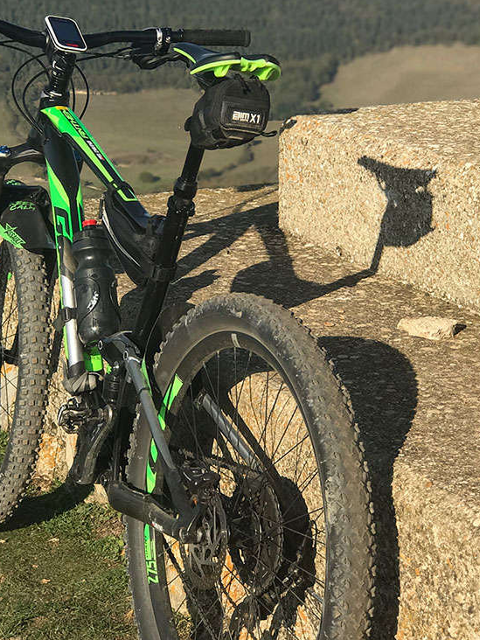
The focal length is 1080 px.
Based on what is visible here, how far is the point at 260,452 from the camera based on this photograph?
10.1 ft

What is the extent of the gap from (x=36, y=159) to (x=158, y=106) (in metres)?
40.5

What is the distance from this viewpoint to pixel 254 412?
3205 mm

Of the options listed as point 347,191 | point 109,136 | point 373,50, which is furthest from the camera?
point 373,50

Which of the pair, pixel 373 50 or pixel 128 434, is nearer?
pixel 128 434

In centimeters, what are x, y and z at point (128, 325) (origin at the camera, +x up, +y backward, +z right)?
(-2, -439, -45)

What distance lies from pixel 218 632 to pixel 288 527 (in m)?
0.61

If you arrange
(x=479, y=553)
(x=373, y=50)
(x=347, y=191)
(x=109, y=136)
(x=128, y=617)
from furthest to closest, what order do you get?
1. (x=373, y=50)
2. (x=109, y=136)
3. (x=347, y=191)
4. (x=128, y=617)
5. (x=479, y=553)

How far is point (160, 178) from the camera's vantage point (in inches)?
582

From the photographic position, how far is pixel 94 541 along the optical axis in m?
4.16

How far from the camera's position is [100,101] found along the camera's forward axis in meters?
34.1

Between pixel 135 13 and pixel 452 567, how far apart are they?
72.7 meters

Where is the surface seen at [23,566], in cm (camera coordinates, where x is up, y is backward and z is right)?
(-89, -401, -79)

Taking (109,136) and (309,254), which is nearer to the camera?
(309,254)

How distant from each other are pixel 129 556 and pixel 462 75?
233ft

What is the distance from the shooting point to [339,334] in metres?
3.84

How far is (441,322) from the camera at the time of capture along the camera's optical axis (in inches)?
149

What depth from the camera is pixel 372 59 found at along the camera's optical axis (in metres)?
74.8

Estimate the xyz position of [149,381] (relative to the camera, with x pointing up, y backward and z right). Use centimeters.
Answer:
(-17, -305, -25)

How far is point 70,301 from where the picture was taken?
11.4ft

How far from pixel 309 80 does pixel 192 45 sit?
219 feet

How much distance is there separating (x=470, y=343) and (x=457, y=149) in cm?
90
